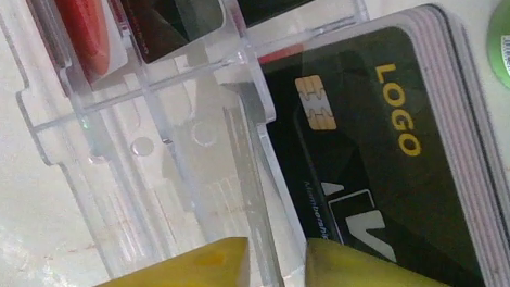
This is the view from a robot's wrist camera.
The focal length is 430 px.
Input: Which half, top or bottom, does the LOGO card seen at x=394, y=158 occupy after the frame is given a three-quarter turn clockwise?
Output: top
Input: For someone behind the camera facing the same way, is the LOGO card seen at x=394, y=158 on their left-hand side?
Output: no
